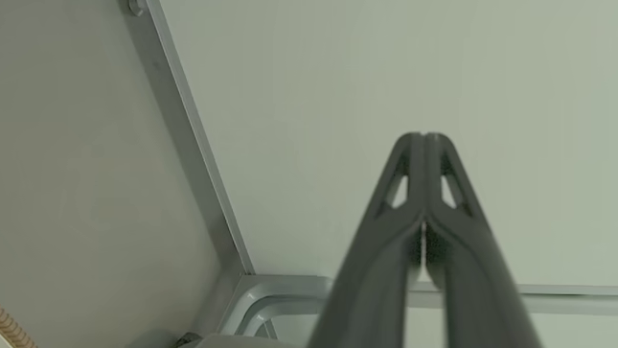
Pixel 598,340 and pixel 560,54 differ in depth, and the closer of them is pixel 560,54.
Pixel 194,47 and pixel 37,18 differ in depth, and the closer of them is pixel 37,18.
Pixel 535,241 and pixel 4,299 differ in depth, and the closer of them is pixel 4,299.
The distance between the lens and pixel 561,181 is 689 mm.
